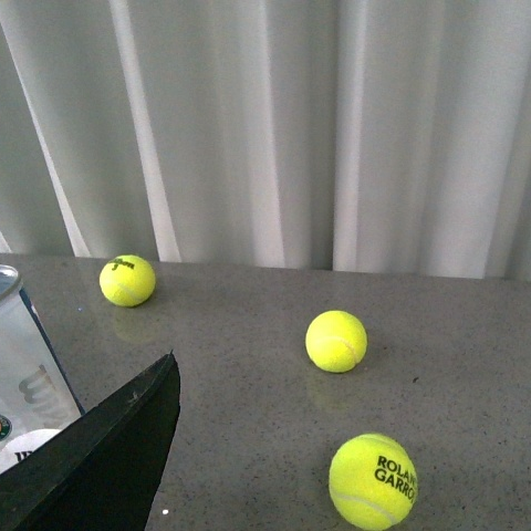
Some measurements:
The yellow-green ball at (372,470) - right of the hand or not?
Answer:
yes
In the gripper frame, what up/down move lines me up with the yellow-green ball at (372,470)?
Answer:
down 8.5 in
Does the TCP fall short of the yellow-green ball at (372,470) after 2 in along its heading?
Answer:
yes
